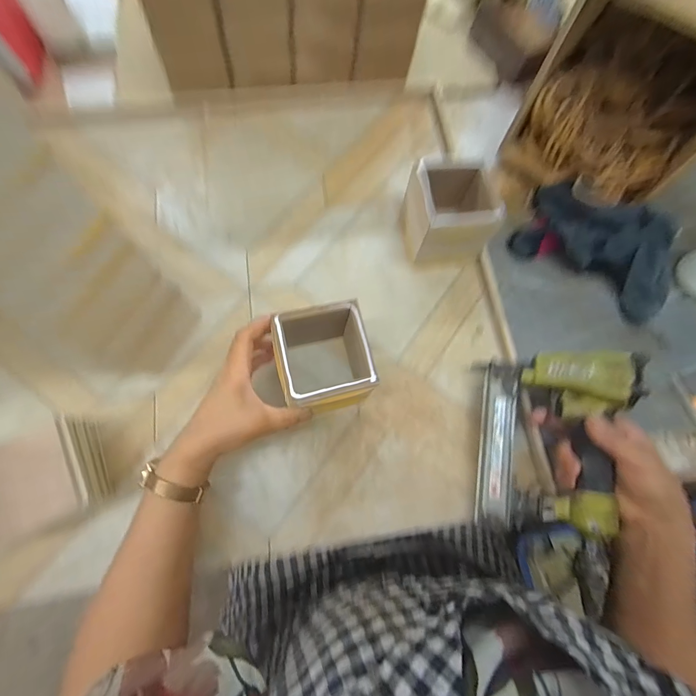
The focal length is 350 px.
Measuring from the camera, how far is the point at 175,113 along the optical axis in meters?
0.515

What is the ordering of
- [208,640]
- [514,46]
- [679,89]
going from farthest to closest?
[514,46], [679,89], [208,640]

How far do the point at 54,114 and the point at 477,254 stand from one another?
2.050ft

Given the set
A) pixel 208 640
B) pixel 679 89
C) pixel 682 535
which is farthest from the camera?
pixel 679 89

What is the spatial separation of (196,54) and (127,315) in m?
0.380

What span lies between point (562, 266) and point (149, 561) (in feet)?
1.793

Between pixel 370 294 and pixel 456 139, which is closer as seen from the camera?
pixel 370 294

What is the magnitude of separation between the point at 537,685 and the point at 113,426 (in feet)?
1.386

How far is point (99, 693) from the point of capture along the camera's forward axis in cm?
23.3

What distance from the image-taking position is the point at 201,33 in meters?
0.434

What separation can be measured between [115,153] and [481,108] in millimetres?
563

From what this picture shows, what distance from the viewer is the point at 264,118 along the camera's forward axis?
50.9cm

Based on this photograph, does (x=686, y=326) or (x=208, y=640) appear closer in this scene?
(x=208, y=640)

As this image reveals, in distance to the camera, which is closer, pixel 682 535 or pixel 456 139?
pixel 682 535

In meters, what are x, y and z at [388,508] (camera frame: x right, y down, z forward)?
(0.044, 0.173, 0.379)

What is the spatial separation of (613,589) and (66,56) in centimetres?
97.6

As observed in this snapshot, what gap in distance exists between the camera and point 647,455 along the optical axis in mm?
314

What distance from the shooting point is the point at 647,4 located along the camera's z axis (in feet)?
1.097

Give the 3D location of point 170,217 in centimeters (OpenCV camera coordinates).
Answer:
(-23.8, -17.5, 47.1)

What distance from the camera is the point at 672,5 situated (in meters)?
0.323

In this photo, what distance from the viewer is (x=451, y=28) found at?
0.601m

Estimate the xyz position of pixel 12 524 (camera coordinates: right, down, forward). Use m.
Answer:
(-0.295, 0.156, 0.310)

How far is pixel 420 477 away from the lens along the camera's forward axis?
39.0 cm
